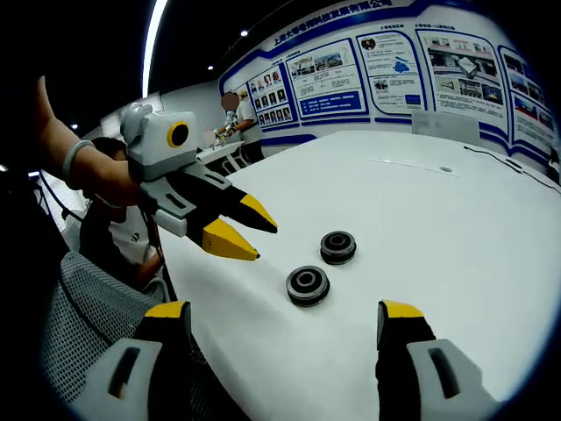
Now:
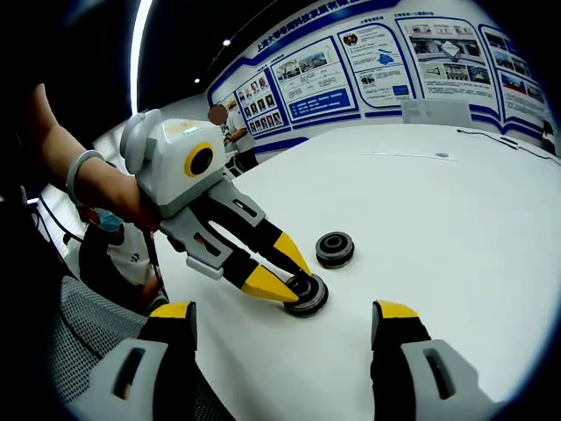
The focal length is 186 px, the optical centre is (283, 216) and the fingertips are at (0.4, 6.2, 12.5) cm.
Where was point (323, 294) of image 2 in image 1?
[325, 287]
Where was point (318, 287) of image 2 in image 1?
[321, 280]
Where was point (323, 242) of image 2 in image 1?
[327, 239]
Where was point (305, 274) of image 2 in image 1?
[310, 267]
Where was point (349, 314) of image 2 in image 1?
[350, 308]
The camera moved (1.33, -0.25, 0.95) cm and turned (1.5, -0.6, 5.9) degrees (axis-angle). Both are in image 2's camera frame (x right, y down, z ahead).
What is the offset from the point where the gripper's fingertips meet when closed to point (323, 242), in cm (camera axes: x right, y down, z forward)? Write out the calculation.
Match in image 1: (327, 239)
Lens distortion: small
Without the rotation = (327, 239) rotated by (-1.5, 0.6, -5.9) degrees = (332, 239)
Disparity in x = 332 - 323 = 9 px, too small to triangulate
Depth by eye ≈ 20.4 cm
Right of the camera = (x - centre x) · depth / focal length = (323 - 283) · 20.4 / 186 = 4.4 cm
Down from the camera = (y - centre y) · depth / focal length = (242 - 216) · 20.4 / 186 = 2.9 cm
From the fingertips = (right, down, depth) - fingertips = (4.4, 2.9, 20.4) - (0.4, 6.2, 12.5) = (4.0, -3.3, 7.9) cm
Between the fingers? no
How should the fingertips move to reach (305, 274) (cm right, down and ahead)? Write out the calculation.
Match in image 1: (310, 267)
Lens distortion: small
Without the rotation = (310, 267) rotated by (-1.5, 0.6, -5.9) degrees = (318, 269)
Disparity in x = 318 - 305 = 13 px
Pixels from centre = 318 - 283 = 35 px
Depth = (focal length · move right - pixels from centre · move ahead) / disparity = (186 · 1.33 - 35 · 0.95) / 13 = (247.38 - 33.25) / 13 = 214.13 / 13 = 16.5 cm
Right of the camera ≈ 2.0 cm
Down from the camera ≈ 5.4 cm
From the fingertips = (right, down, depth) - fingertips = (2.0, 5.4, 16.5) - (0.4, 6.2, 12.5) = (1.6, -0.8, 4.0) cm
Between the fingers? no
